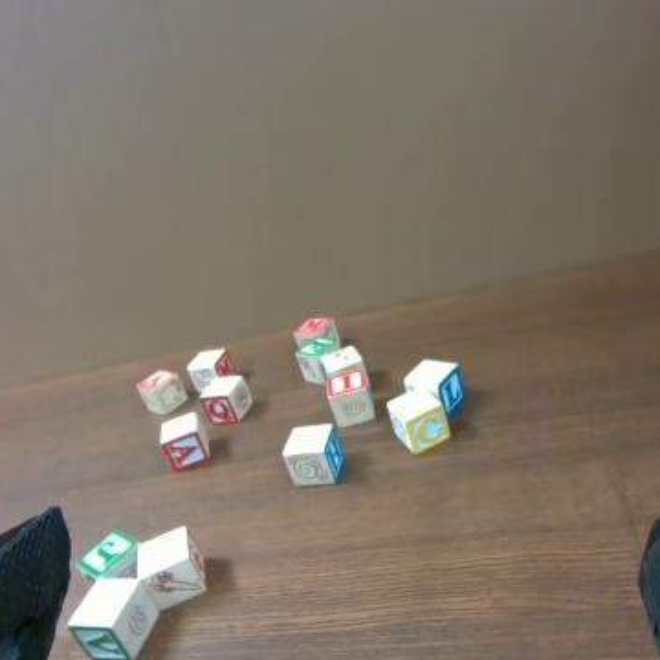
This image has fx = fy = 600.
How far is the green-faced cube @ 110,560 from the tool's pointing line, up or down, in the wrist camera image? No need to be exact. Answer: 20 centimeters down
